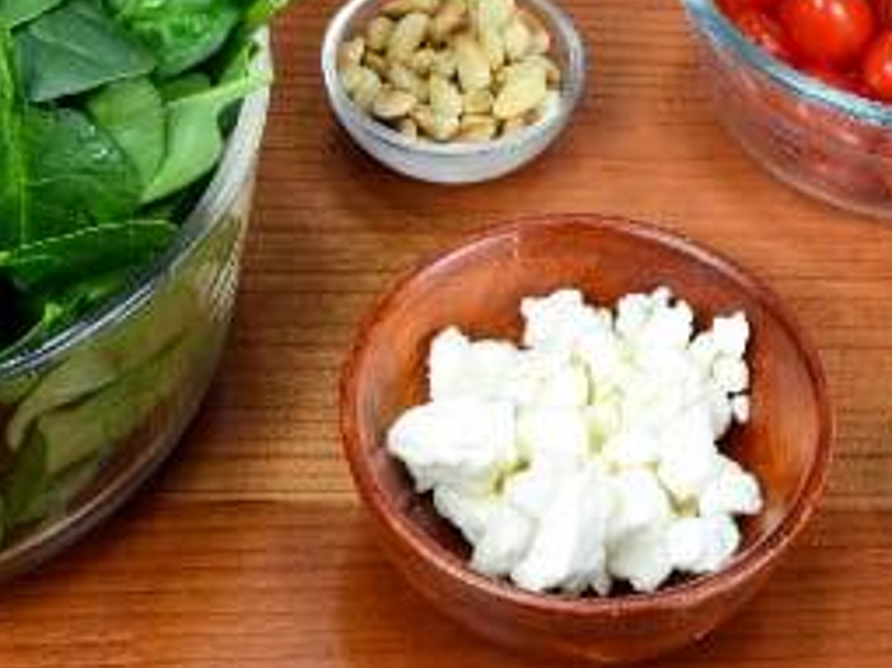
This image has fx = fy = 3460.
**Camera distance of the point at [708, 403], in centimeters? No need to be exact. Answer in JSON.**
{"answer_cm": 72}

**camera to the crumbled feta cheese at [589, 442] distance pls
In centimeters, please. No need to be exact. Answer in JSON.**
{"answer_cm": 71}

**Estimate how far the crumbled feta cheese at [589, 442] lies from the point at [15, 477] in the physical scene. In centimeters, please. No need to be exact. Answer in JSON.**
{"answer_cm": 12}

**I need to know: is the point at [15, 477] over 40 cm from the camera? Answer in JSON.**
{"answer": true}

